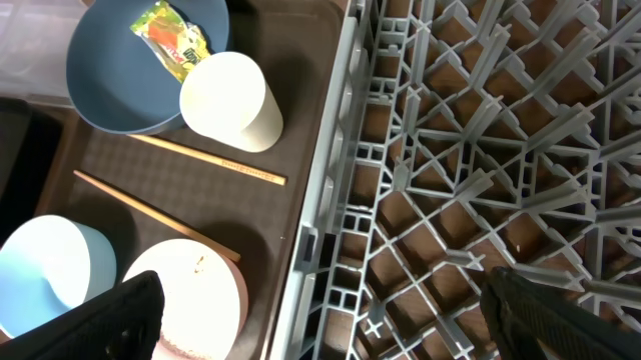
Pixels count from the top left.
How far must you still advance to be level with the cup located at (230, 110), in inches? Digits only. 8.2
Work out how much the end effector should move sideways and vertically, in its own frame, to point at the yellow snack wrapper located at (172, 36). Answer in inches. 6.9 to the left and 2.6 up
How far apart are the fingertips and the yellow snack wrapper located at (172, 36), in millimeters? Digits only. 392
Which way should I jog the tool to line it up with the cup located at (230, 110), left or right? left
